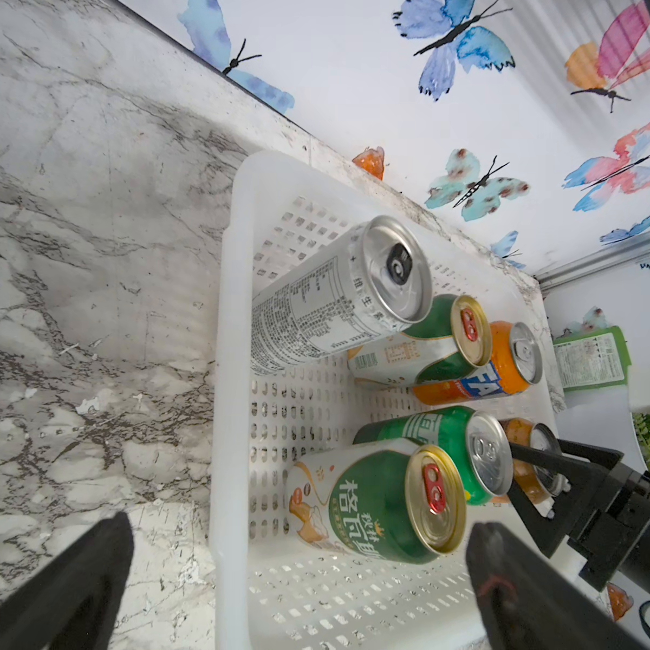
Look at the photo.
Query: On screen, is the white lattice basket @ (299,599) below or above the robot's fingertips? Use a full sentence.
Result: The white lattice basket @ (299,599) appears below the robot's fingertips in the picture.
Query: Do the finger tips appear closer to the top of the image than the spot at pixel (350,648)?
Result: Yes.
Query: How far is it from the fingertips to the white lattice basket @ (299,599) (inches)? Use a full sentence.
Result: The Euclidean distance from the gripper fingertips to the white lattice basket is 5.8 inches.
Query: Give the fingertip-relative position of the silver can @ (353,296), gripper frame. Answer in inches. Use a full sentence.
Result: The gripper-frame move from the fingertips to the silver can @ (353,296) is 1.0 inches to the right, 0.9 inches up and 4.0 inches forward.
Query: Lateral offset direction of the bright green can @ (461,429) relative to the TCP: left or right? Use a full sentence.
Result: Measured against the claw, the bright green can @ (461,429) lies right.
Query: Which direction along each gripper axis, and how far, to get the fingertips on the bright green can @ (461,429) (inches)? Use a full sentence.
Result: Measured from the fingertips in gripper coordinates, the bright green can @ (461,429) lies 4.3 inches to the right, 3.0 inches down and 5.0 inches forward.
